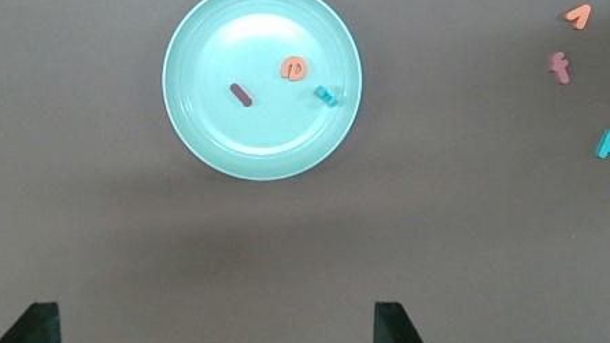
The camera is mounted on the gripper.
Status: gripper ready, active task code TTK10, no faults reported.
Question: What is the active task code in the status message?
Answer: The active task code is TTK10.

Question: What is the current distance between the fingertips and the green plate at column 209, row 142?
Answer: 0.379 metres

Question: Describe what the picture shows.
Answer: A light turquoise plate with three small colourful pieces on it sits on a grey-brown surface, with more small pieces at the right and two dark gripper tips at the bottom edge.

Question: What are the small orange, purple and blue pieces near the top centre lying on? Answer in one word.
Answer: Plate

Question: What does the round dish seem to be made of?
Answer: Smooth, shiny plastic

